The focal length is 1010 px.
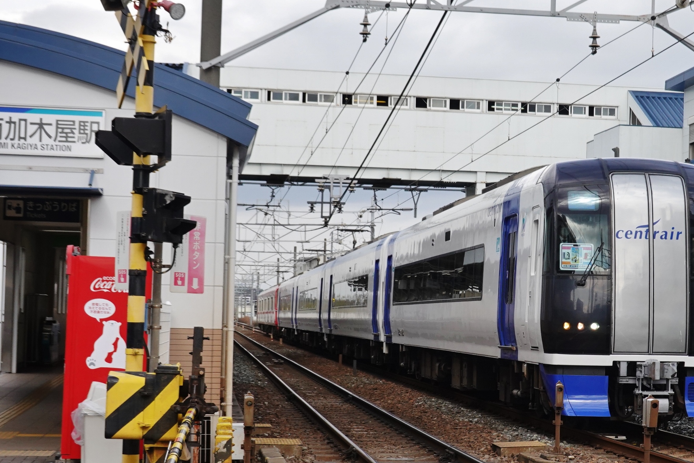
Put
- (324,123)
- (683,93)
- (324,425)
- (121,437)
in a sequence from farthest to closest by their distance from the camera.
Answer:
(324,123), (683,93), (324,425), (121,437)

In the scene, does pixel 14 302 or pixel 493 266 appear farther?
pixel 14 302

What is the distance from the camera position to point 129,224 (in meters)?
8.00

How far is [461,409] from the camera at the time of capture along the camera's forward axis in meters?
16.0

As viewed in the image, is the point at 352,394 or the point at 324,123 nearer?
the point at 352,394

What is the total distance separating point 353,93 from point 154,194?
28132mm

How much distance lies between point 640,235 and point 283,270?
2503 inches

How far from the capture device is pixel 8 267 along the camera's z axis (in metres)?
19.3

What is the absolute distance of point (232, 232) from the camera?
13323 millimetres

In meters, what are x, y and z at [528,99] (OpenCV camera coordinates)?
(7.25, -5.27, 39.84)

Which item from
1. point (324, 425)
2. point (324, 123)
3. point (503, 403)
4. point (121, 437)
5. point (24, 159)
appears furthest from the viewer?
point (324, 123)

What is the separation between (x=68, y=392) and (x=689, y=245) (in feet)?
23.1

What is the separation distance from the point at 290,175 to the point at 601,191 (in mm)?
24098

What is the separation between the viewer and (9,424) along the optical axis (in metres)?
12.4

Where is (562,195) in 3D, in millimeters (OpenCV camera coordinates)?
(2509, -415, 11627)

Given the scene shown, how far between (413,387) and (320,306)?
14818mm

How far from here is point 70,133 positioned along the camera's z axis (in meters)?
11.3

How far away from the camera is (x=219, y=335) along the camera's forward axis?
12.0m

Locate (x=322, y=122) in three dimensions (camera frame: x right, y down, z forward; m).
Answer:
(-0.86, -3.88, 36.02)

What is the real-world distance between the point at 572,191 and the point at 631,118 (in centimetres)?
2751

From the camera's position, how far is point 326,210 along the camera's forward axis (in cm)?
3969

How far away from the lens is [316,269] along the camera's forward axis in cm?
3824

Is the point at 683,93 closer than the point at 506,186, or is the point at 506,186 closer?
the point at 506,186
